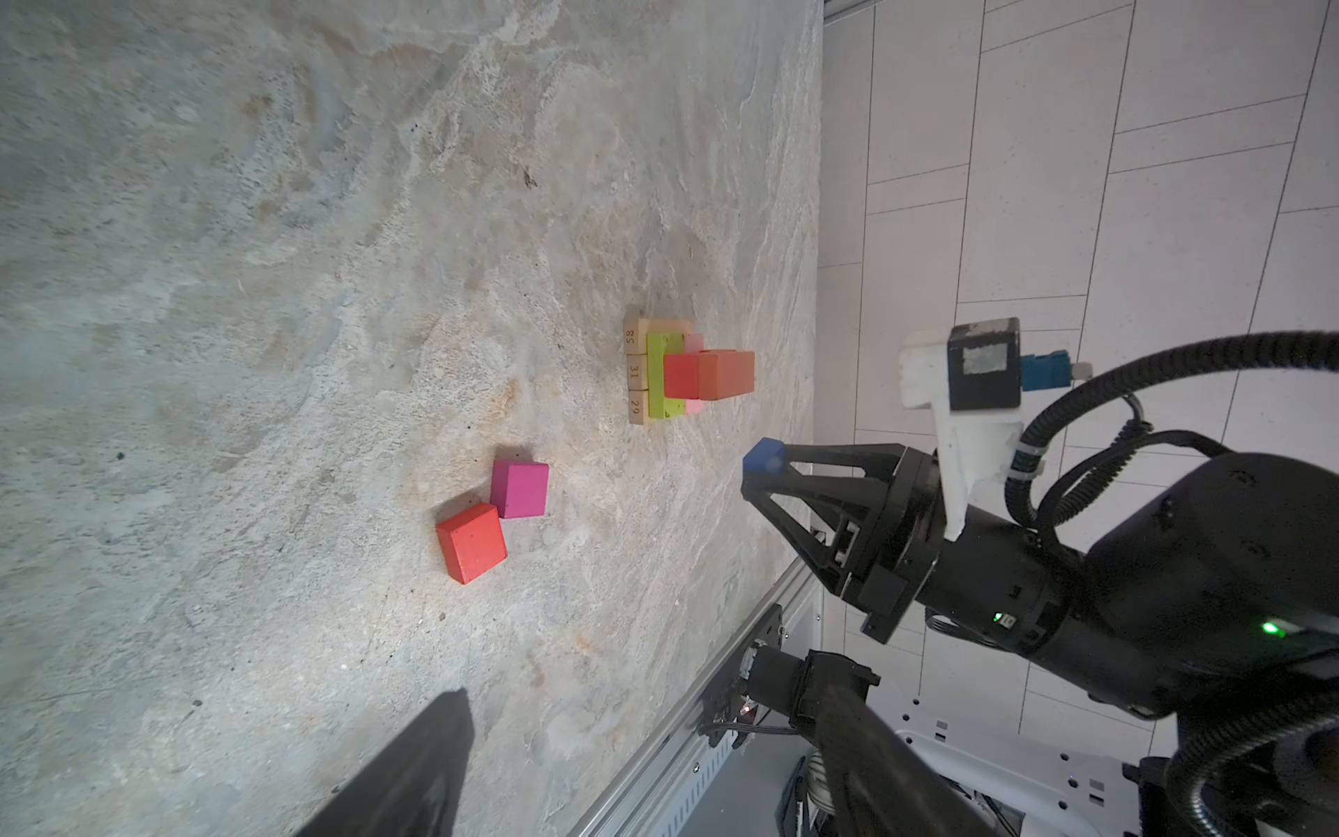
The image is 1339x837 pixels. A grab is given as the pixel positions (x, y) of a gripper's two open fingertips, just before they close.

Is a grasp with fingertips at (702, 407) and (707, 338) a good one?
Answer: Yes

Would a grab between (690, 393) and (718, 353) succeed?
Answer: No

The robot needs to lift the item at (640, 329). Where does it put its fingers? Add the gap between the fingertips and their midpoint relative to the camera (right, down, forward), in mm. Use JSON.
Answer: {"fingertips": [[699, 417], [702, 329]], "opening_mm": 63, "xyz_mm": [42, -51, 362]}

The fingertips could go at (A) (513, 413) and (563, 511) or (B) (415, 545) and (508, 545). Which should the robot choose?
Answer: B

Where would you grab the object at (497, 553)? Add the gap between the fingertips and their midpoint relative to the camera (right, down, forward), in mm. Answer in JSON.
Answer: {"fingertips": [[437, 582], [543, 459]], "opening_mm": 90, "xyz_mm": [-88, 38, 274]}

